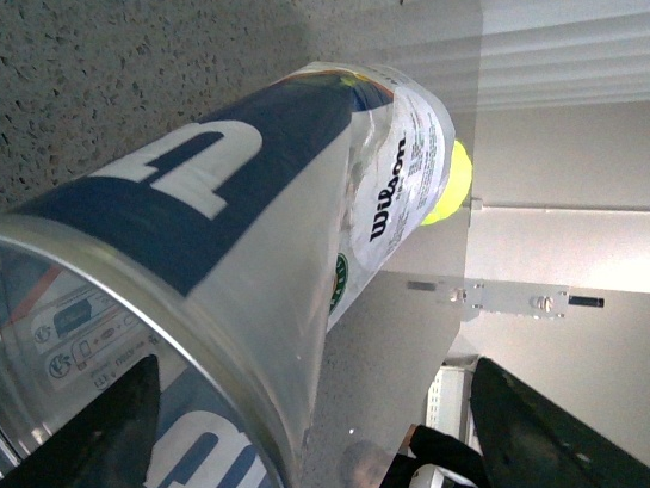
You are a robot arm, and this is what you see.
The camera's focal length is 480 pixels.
* **the can seen at (243,222) left-right offset from the jaws:** left: 13 mm
* **the can seen at (243,222) vertical displacement from fingertip boresight, wrist camera:** up: 39 mm
